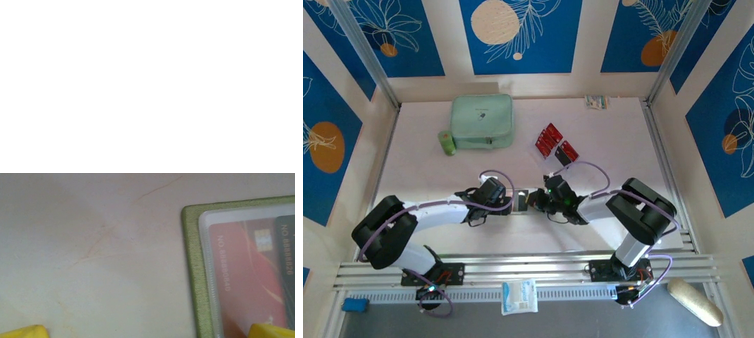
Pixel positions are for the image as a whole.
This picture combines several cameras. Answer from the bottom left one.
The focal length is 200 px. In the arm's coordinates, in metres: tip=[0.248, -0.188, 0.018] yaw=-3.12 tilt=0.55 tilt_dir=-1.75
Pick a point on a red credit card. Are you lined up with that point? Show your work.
Red credit card: pixel (245, 276)
Going straight down, the gripper lands at: (145, 331)
Offset right in the image ~ 0.051 m
Offset up in the image ~ 0.026 m
Image right, in the arm's axes = (cos(yaw), sin(yaw)) = (cos(-3.12), sin(-3.12)) = (-1.000, -0.022)
Image up, in the arm's axes = (-sin(yaw), cos(yaw)) = (0.022, -1.000)
Move = offset right * image right + offset up * image up = 0.051 * (-1.000, -0.022) + 0.026 * (0.022, -1.000) = (-0.050, -0.027) m
Target = tip + move = (0.248, -0.188) + (-0.050, -0.027) = (0.198, -0.215) m
Length of the move = sqrt((-0.050)**2 + (-0.027)**2) = 0.057 m
Lined up (within 0.02 m)? 0.057 >= 0.02, so no
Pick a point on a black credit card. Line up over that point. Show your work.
Black credit card: pixel (294, 260)
Going straight down, the gripper lands at: (145, 331)
Offset right in the image ~ 0.078 m
Offset up in the image ~ 0.034 m
Image right, in the arm's axes = (cos(yaw), sin(yaw)) = (cos(-3.12), sin(-3.12)) = (-1.000, -0.022)
Image up, in the arm's axes = (-sin(yaw), cos(yaw)) = (0.022, -1.000)
Move = offset right * image right + offset up * image up = 0.078 * (-1.000, -0.022) + 0.034 * (0.022, -1.000) = (-0.077, -0.036) m
Target = tip + move = (0.248, -0.188) + (-0.077, -0.036) = (0.171, -0.224) m
Length of the move = sqrt((-0.077)**2 + (-0.036)**2) = 0.085 m
Already lined up (within 0.02 m)? 0.085 >= 0.02, so no
